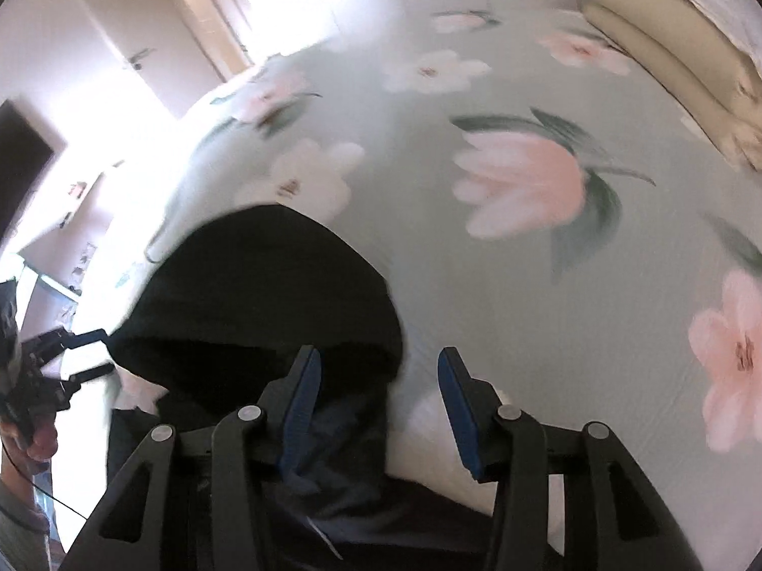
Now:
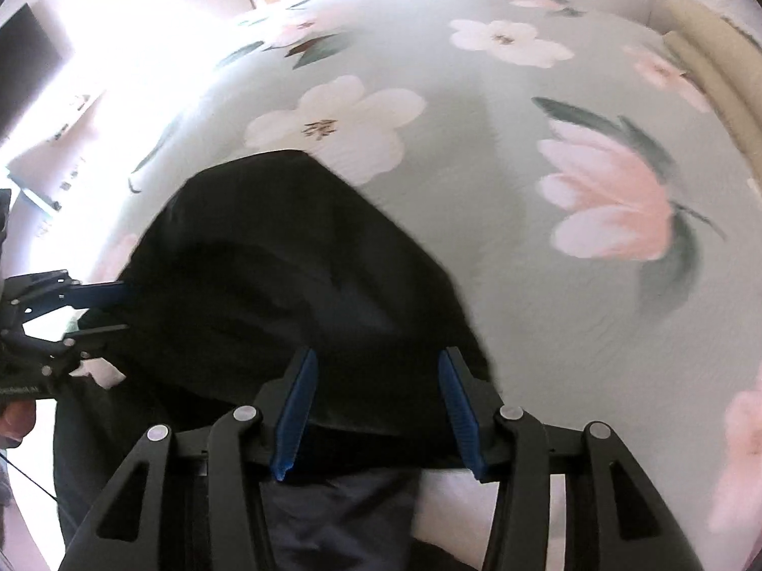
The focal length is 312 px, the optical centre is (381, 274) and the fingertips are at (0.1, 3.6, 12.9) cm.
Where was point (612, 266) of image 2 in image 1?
[525, 239]
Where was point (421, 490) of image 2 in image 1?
[392, 433]
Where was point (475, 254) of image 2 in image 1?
[408, 257]
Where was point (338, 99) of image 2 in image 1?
[300, 160]
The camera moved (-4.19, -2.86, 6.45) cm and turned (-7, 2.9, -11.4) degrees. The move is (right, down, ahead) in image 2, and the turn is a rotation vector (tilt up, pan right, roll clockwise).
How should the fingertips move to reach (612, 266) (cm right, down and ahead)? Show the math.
Match in image 1: (525, 239)
Lens distortion: too large to triangulate
Depth ≈ 16.2 cm
Right of the camera ≈ 15.0 cm
Down from the camera ≈ -0.5 cm
Offset = (right, down, depth) − fingertips = (15.0, -0.5, 16.2) − (0.1, 3.6, 12.9) = (14.9, -4.1, 3.3) cm
Would the fingertips close on that exact spot? no
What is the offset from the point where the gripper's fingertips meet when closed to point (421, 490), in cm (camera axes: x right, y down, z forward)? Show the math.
Match in image 1: (392, 433)
Lens distortion: too large to triangulate
Depth ≈ 13.2 cm
Right of the camera ≈ 2.1 cm
Down from the camera ≈ 11.2 cm
Offset = (right, down, depth) − fingertips = (2.1, 11.2, 13.2) − (0.1, 3.6, 12.9) = (2.0, 7.6, 0.3) cm
Would the fingertips close on that exact spot? no
